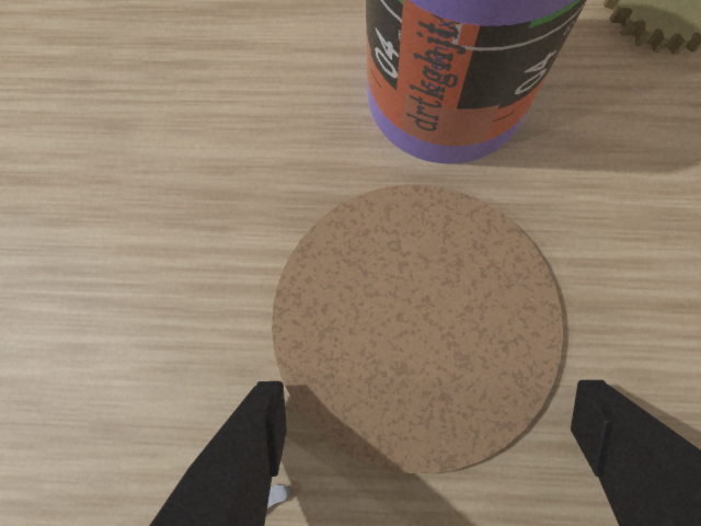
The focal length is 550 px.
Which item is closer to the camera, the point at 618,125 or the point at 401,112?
the point at 401,112

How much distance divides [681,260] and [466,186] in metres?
0.079

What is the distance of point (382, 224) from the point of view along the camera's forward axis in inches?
7.71

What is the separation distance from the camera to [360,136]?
0.209 metres

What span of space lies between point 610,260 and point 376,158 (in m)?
0.091

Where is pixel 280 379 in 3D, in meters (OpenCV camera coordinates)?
(-0.024, 0.040, 0.188)

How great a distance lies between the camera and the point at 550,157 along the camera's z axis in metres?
0.204

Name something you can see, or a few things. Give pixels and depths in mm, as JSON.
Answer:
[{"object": "coaster", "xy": [417, 329], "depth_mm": 186}]

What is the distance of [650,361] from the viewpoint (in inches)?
7.28

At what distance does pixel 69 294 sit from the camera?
0.651 ft

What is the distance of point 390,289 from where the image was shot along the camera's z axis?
19.0cm

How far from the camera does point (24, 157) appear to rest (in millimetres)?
212

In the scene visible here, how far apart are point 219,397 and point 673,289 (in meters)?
0.160

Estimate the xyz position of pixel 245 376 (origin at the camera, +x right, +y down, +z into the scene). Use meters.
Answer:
(-0.036, 0.039, 0.189)

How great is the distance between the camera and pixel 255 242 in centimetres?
20.0

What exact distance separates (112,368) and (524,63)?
16.3 centimetres
